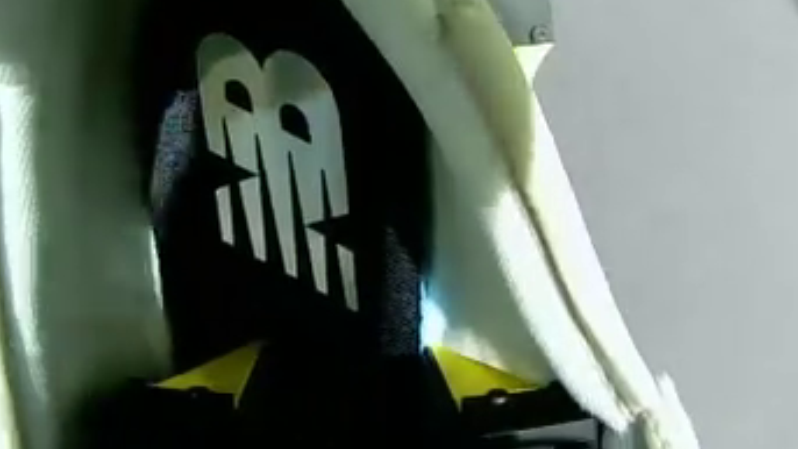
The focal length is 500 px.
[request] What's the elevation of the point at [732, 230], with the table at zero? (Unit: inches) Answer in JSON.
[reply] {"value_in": 0.0}
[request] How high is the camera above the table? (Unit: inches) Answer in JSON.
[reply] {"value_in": 5.5}
